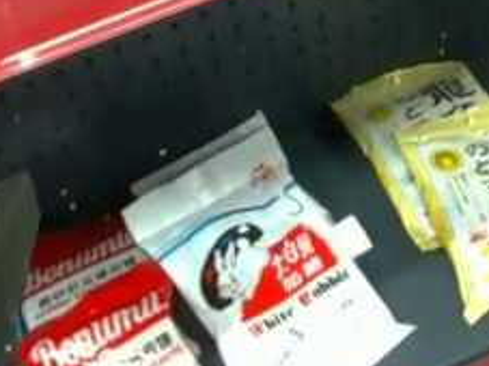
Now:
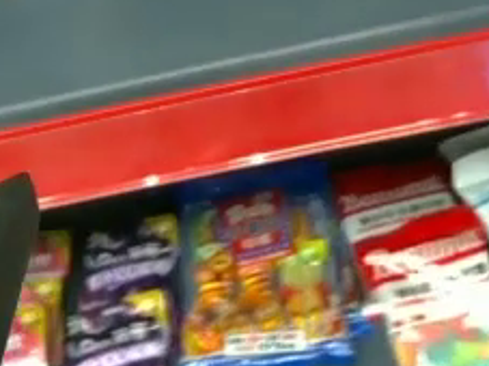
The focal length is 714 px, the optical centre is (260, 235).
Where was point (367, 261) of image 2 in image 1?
[34, 358]
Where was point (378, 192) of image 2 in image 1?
[65, 261]
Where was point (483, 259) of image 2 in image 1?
[167, 327]
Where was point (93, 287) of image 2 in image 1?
out of view
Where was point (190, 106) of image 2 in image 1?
out of view
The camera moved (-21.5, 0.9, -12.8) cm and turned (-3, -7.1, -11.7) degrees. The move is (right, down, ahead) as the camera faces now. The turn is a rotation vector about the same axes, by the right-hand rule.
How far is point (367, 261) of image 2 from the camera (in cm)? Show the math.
Match in image 1: (34, 358)
Lens distortion: small
Without the rotation = (34, 358) rotated by (3, 7.1, 11.7) degrees = (113, 279)
Parallax in x = 113 − 367 = -254 px
Pixels from centre = 113 − 260 = -147 px
Depth = (focal length × move right − pixels from centre × move ahead) / parallax = (714 × (-21.5) − (-147) × (-12.8)) / (-254) = (-15351 − 1881.6) / (-254) = -17232.6 / (-254) = 67.8 cm
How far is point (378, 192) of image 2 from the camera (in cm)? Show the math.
Match in image 1: (65, 261)
Lens distortion: small
Without the rotation = (65, 261) rotated by (3, 7.1, 11.7) degrees = (159, 193)
Parallax in x = 159 − 378 = -219 px
Pixels from centre = 159 − 260 = -101 px
Depth = (focal length × move right − pixels from centre × move ahead) / parallax = (714 × (-21.5) − (-101) × (-12.8)) / (-219) = (-15351 − 1292.8) / (-219) = -16643.8 / (-219) = 76.0 cm
